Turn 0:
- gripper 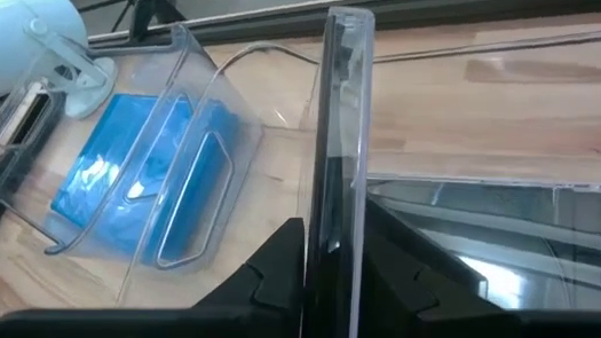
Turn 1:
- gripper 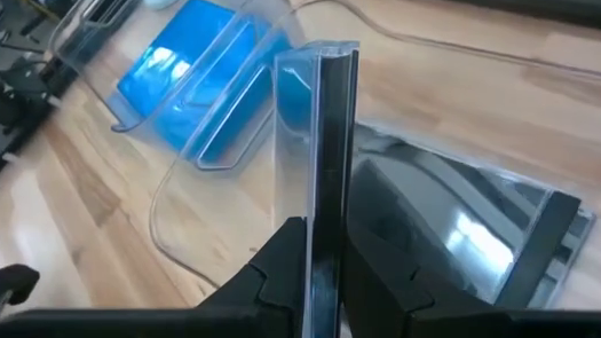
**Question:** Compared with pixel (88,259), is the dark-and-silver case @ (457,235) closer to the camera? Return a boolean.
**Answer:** True

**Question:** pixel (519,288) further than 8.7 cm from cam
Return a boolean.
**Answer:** True

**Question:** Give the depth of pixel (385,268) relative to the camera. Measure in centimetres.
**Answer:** 7.4

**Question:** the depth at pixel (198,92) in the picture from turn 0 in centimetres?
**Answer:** 26.1

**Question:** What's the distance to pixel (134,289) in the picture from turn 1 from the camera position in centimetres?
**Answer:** 32.8

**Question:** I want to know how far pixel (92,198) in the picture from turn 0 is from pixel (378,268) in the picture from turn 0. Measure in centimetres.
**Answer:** 33.1

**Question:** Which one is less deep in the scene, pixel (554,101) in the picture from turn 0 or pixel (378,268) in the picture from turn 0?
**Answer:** pixel (378,268) in the picture from turn 0

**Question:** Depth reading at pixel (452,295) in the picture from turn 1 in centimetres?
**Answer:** 6.4

